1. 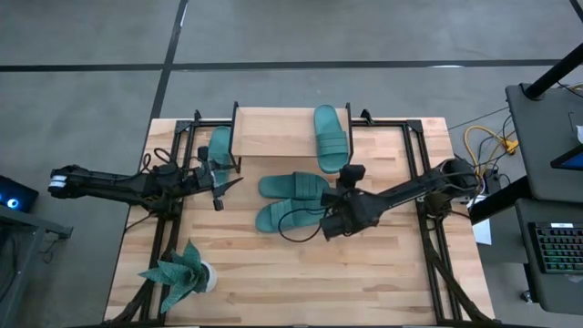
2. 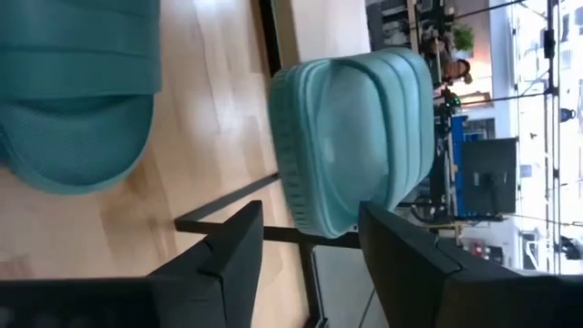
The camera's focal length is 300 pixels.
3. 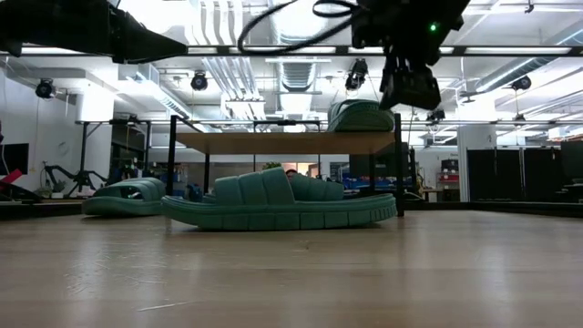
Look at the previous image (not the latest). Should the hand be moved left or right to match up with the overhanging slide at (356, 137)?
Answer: Right.
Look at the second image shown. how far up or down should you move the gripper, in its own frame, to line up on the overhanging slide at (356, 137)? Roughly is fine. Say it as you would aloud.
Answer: Up by two centimetres.
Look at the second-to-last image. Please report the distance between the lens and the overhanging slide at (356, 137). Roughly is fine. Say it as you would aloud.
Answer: Fourteen centimetres.
